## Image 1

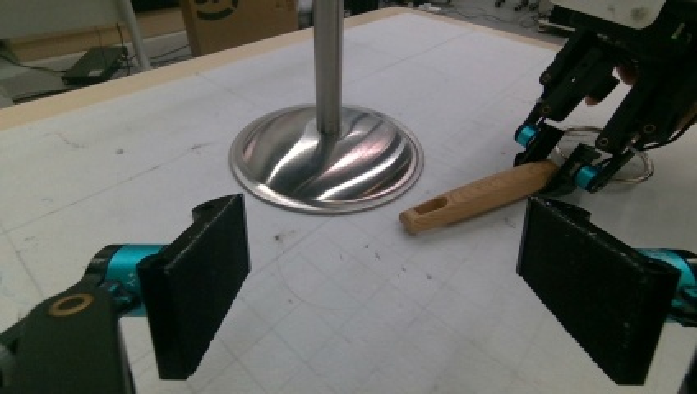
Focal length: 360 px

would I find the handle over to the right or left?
Right.
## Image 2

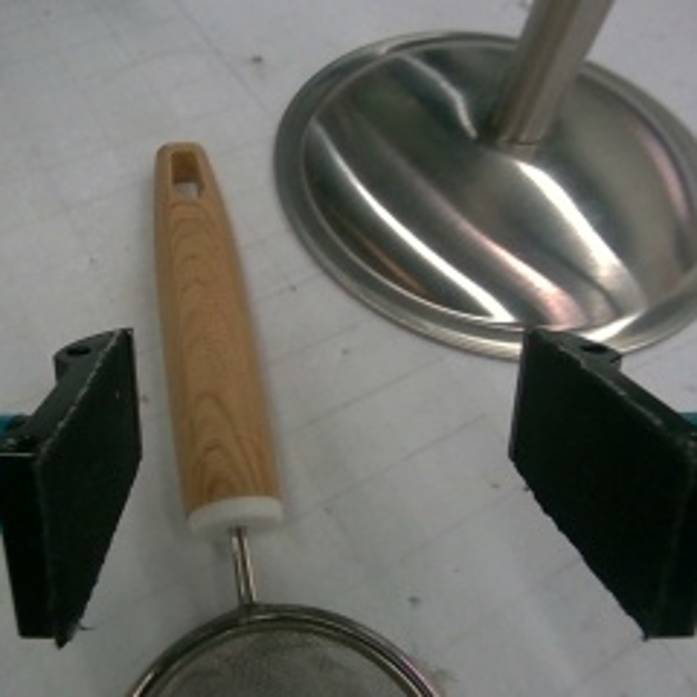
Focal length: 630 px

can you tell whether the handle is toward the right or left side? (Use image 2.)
Left.
